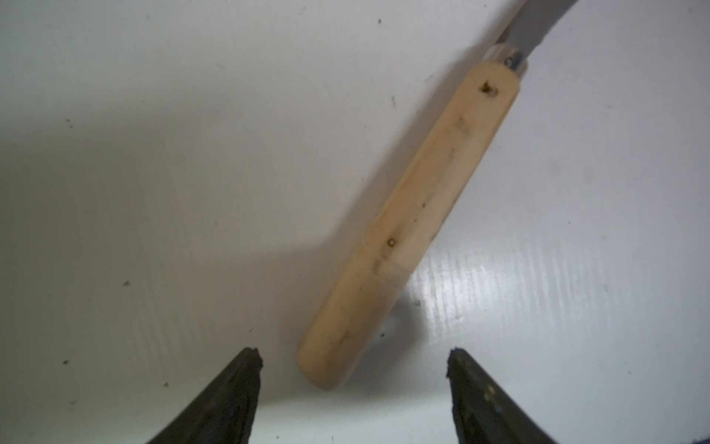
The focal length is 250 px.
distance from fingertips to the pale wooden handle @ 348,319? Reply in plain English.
I'd put it at 1.7 cm.
